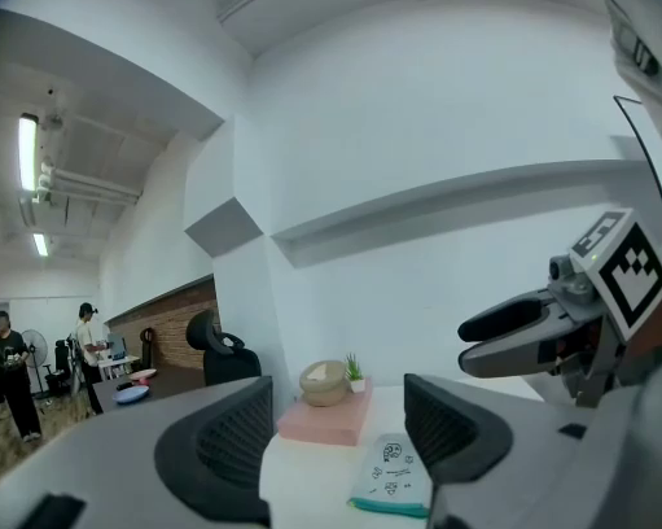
How far does the spot at pixel (479, 123) lie from the point of view of this shot?
A: 31.6 inches B: 13.8 inches C: 47.9 inches D: 20.9 inches
-> D: 20.9 inches
How far into the scene is the spot at pixel (360, 375), counting from the camera?
A: 101.0 inches B: 62.1 inches C: 23.5 inches D: 38.2 inches
-> C: 23.5 inches
Calculate the distance from the spot at pixel (416, 139) to the spot at pixel (360, 375).
A: 34.1 inches B: 71.2 inches C: 148.8 inches
-> A: 34.1 inches
Which has more distance from the camera: the spot at pixel (416, 139) or the spot at pixel (306, 387)?
A: the spot at pixel (416, 139) B: the spot at pixel (306, 387)
-> A: the spot at pixel (416, 139)
